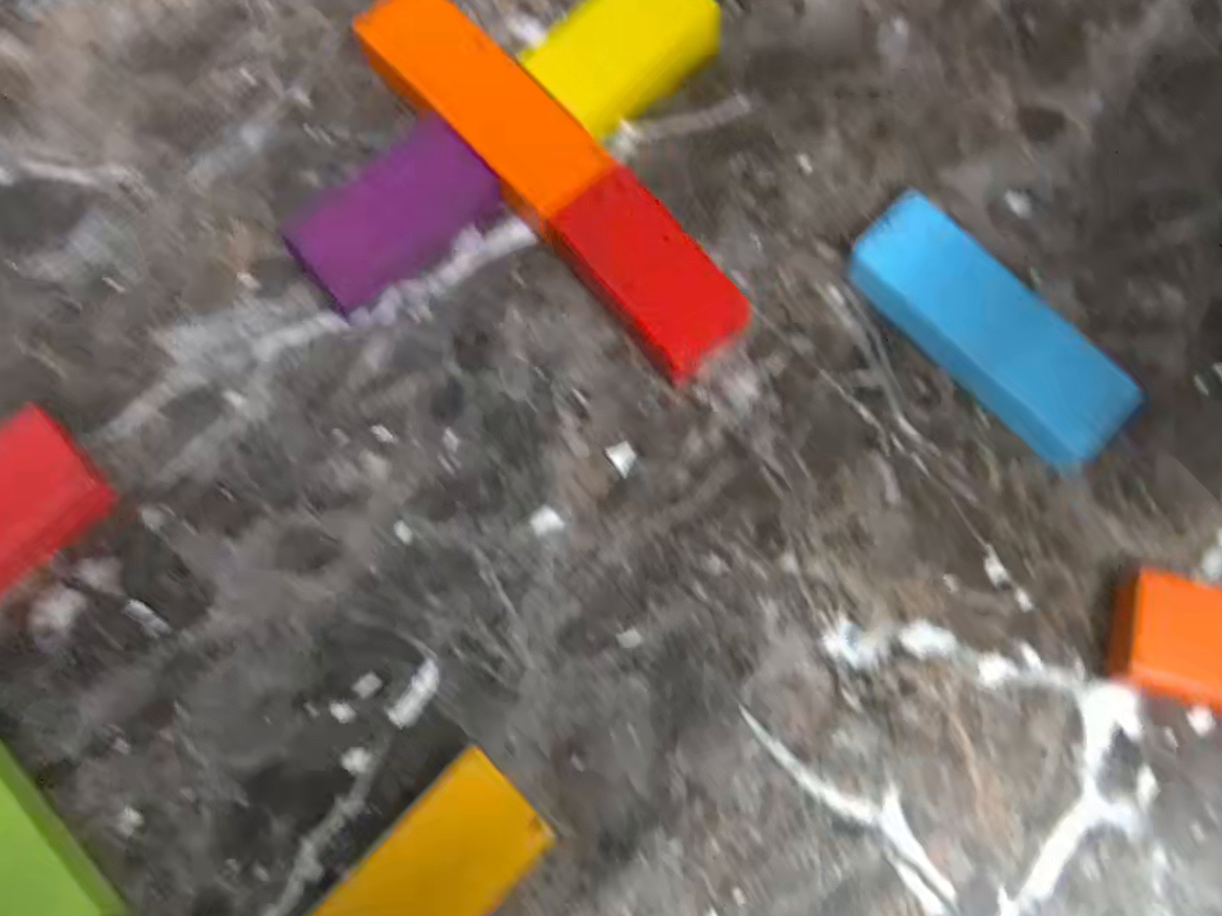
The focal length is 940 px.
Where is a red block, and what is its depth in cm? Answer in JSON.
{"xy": [650, 271], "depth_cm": 27.4}
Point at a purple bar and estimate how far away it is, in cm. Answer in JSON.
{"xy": [390, 219], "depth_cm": 27.6}
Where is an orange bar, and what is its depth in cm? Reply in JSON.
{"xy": [1218, 649], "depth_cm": 24.9}
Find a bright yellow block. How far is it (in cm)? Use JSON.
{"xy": [446, 865], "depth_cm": 23.1}
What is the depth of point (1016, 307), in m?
0.273
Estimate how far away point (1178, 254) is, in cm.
29.5
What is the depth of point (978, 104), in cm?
30.7
